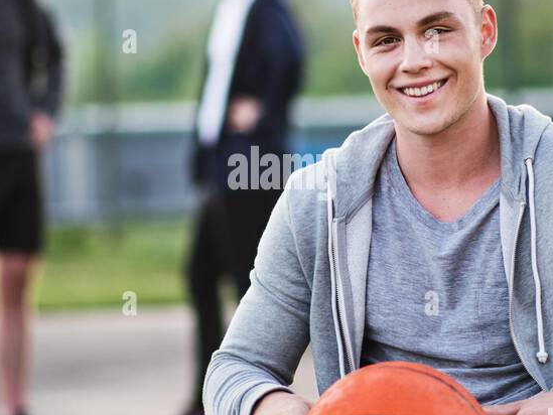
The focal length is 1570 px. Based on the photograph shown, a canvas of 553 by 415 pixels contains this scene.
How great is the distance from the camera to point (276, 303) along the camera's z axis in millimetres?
3344

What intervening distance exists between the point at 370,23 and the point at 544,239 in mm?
564

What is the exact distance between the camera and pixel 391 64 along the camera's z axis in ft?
10.5

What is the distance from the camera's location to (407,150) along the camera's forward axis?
10.9 ft

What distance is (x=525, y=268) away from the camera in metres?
3.14

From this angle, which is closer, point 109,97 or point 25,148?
point 25,148

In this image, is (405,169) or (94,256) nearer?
(405,169)

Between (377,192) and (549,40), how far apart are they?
70720mm

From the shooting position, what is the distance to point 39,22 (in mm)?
7719

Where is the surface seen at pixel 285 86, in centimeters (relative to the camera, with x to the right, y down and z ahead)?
(4, -58, 745)

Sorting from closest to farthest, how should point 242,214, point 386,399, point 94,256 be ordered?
point 386,399 → point 242,214 → point 94,256

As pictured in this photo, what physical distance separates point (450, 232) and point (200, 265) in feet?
15.1

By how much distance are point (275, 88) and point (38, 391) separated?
309cm

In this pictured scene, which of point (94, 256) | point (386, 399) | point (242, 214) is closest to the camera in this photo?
point (386, 399)

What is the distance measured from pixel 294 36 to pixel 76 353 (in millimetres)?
4492

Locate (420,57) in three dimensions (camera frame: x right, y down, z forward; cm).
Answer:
(29, -30, 316)

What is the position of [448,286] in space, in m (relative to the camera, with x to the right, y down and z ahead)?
(0.35, 0.16, 3.21)

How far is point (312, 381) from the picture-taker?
32.0 ft

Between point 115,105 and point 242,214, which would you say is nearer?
point 242,214

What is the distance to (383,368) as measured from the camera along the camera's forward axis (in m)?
2.97

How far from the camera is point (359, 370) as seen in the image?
303 centimetres

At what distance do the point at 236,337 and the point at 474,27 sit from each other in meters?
0.82

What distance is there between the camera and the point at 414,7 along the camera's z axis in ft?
10.4
